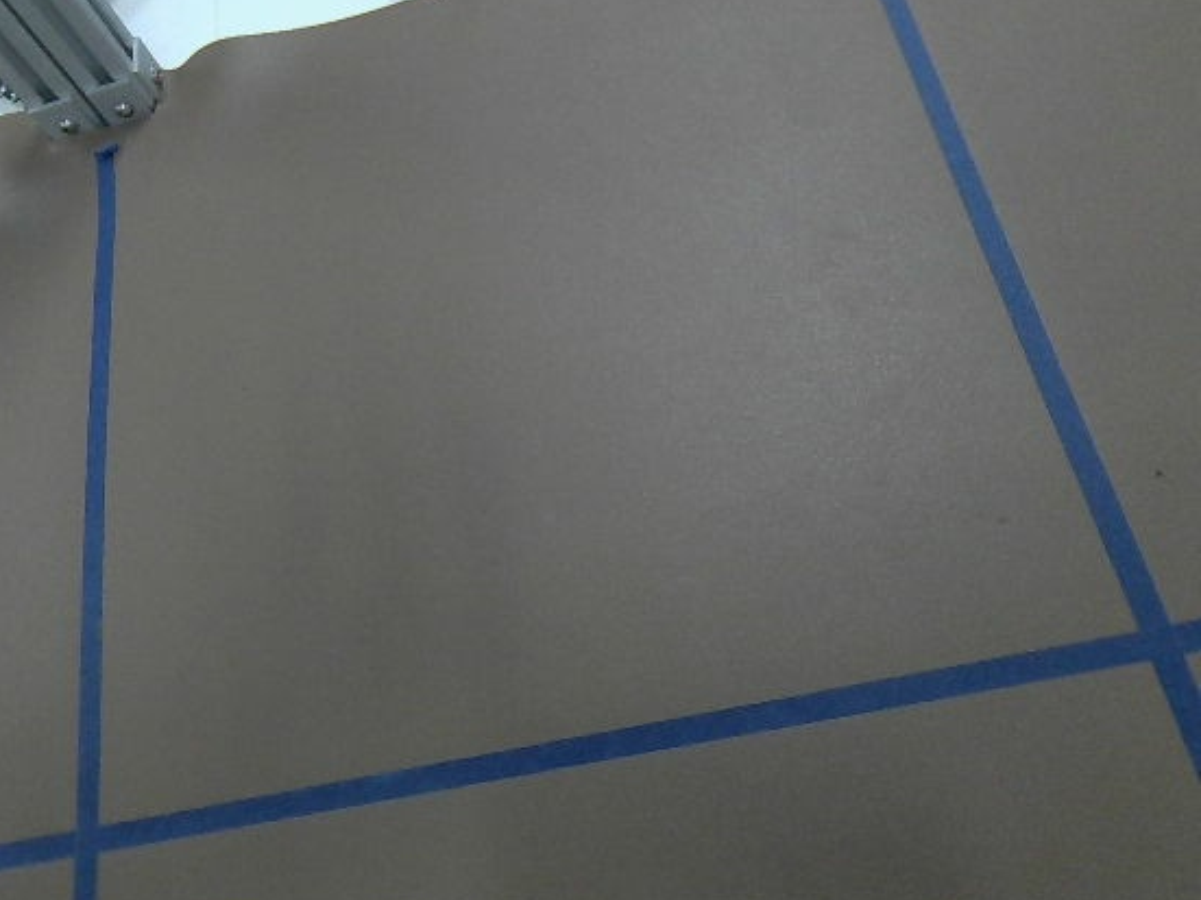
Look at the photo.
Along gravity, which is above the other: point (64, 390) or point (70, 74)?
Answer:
point (70, 74)
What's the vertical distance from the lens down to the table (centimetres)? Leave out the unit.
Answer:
36.9
